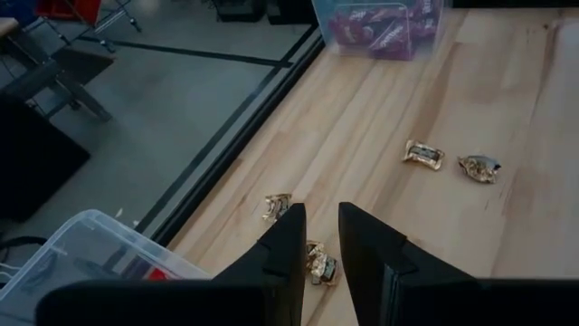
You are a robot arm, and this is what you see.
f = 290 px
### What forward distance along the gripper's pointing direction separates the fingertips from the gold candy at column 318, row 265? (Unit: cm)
Estimated 18.1 cm.

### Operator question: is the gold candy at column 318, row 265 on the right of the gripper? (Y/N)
Y

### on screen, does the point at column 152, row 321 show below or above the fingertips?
In the photo, the point at column 152, row 321 is below the fingertips.

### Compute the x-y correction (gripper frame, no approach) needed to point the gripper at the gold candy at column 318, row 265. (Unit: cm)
Go 2.1 cm right and 16.8 cm down.

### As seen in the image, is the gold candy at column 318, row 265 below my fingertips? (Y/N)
Y.

